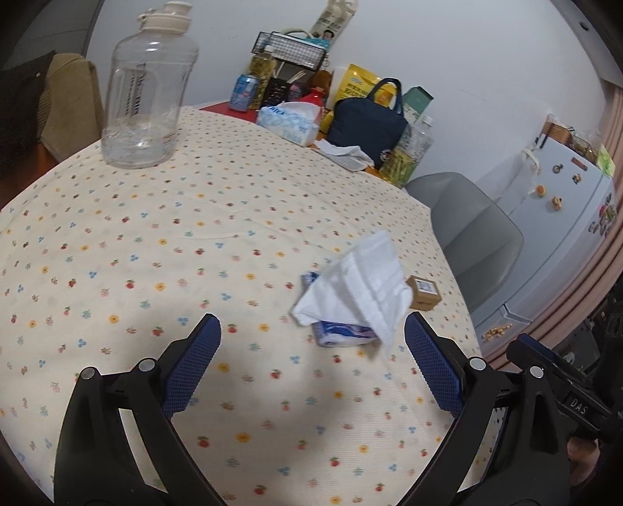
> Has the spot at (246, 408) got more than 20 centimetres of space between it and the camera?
nope
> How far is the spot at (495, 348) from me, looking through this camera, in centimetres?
The depth is 107 centimetres.
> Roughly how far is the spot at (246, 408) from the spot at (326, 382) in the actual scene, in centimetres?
~7 centimetres
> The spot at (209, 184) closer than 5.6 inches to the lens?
nope
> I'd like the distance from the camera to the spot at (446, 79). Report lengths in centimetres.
73 centimetres.
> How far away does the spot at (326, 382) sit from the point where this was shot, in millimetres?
Around 166 millimetres.
